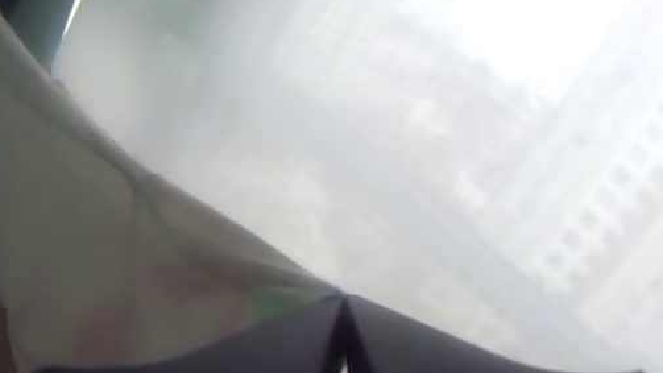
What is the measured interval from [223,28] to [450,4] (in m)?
0.43

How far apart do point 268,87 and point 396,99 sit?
0.790 feet

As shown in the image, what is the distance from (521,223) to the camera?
629 millimetres

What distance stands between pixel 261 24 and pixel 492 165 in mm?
472

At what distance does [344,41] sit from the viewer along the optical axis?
0.72 metres

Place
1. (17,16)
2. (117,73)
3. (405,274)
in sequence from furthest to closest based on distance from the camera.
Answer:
(17,16)
(117,73)
(405,274)

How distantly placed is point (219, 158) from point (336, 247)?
29.1 cm

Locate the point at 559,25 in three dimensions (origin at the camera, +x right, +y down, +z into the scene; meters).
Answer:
(0.316, -0.226, 0.547)

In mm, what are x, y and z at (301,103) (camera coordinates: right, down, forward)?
(-53, -143, 773)

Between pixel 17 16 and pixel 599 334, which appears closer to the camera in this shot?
pixel 599 334

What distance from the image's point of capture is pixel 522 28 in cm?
57.6

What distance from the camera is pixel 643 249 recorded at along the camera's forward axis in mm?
528

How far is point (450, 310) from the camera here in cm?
69.1

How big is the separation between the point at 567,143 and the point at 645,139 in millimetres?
117

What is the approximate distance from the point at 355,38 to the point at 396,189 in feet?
0.83

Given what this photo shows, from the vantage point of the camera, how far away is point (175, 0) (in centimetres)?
86.3

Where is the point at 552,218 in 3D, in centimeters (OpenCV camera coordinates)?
(32.1, 4.6, 60.3)

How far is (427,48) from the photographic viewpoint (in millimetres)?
654

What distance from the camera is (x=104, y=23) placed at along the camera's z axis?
3.228ft

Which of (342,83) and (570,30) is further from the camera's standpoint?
(342,83)

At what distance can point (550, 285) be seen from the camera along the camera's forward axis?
610 millimetres

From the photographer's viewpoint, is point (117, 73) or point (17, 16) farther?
point (17, 16)

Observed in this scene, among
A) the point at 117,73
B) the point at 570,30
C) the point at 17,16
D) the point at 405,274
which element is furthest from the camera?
the point at 17,16
